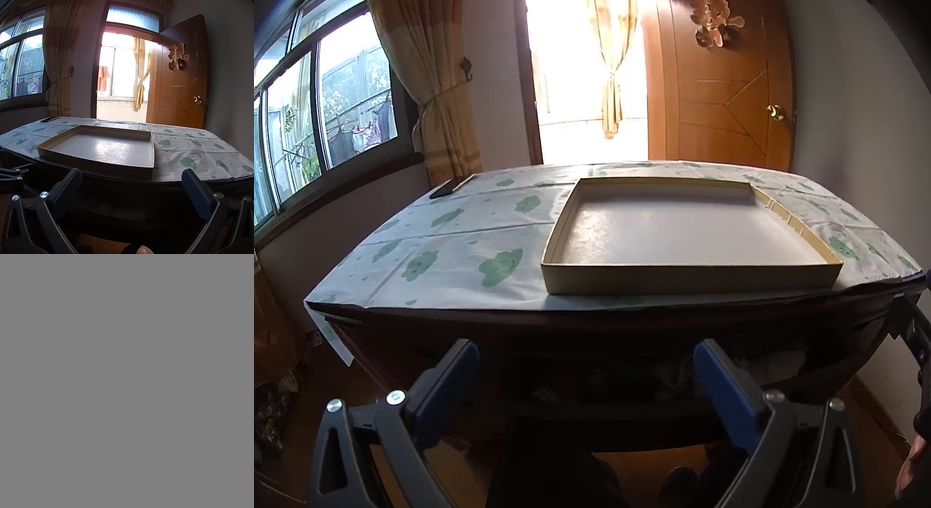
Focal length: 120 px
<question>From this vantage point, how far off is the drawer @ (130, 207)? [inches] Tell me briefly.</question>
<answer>About 7.8 inches from the camera.</answer>
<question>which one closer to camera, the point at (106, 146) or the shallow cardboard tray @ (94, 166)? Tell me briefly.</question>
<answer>The shallow cardboard tray @ (94, 166), I think.</answer>
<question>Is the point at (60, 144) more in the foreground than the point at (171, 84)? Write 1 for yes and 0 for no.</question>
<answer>1</answer>
